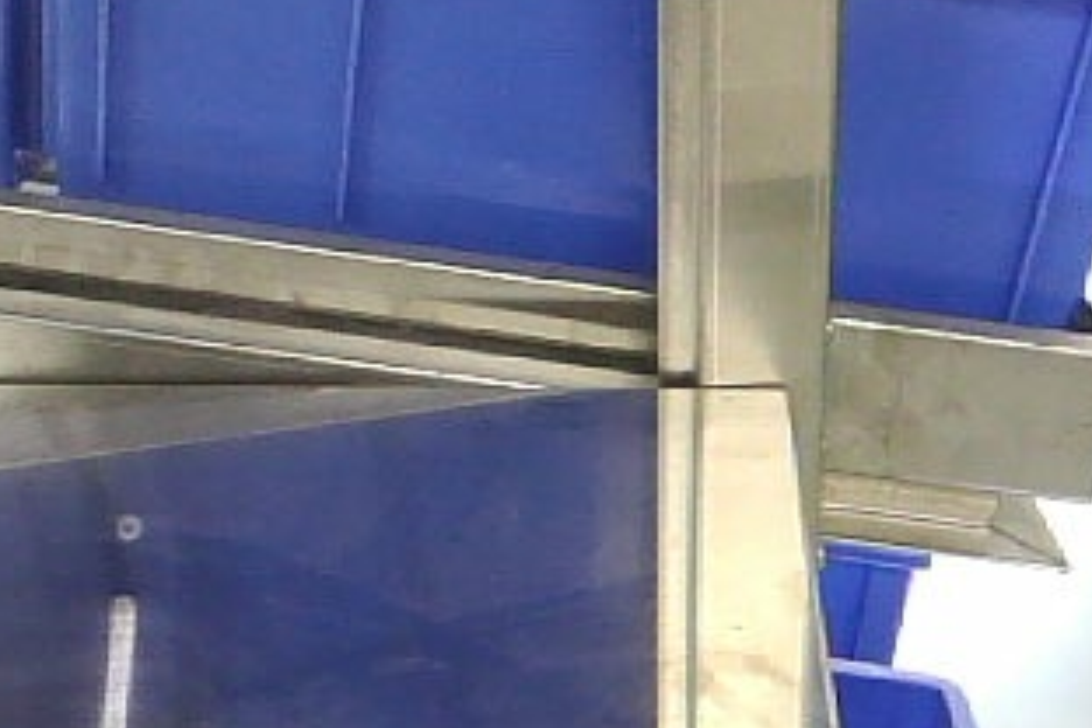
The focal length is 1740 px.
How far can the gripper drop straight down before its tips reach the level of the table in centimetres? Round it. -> 17 cm.
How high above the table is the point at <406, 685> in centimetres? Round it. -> 0 cm.
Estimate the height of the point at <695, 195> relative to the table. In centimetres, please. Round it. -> 8 cm.
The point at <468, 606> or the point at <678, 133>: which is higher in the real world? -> The point at <678, 133>.
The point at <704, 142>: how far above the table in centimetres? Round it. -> 10 cm.
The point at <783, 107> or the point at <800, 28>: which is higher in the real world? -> The point at <800, 28>.
